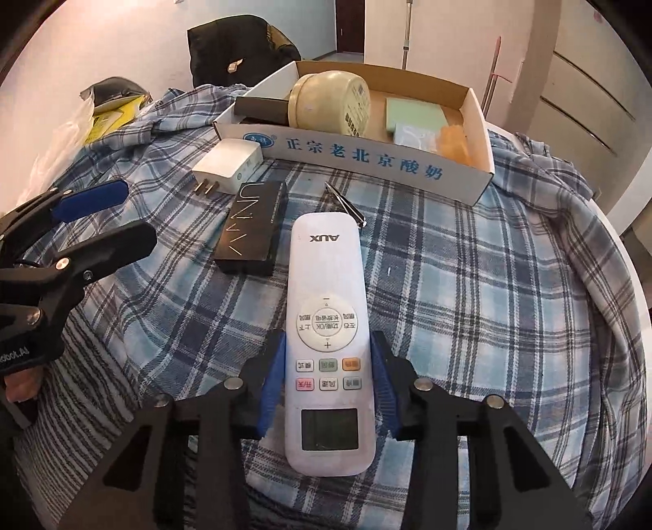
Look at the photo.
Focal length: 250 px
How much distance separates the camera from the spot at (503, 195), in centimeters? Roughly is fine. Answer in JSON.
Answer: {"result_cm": 18}
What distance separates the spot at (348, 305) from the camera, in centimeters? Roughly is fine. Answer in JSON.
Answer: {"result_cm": 12}
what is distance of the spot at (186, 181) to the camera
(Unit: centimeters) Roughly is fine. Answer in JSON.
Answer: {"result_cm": 20}
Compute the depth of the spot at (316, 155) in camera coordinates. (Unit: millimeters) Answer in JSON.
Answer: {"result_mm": 187}
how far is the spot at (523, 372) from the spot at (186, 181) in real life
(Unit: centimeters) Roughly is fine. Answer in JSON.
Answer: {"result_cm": 31}
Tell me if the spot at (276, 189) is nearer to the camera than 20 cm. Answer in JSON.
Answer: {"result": true}
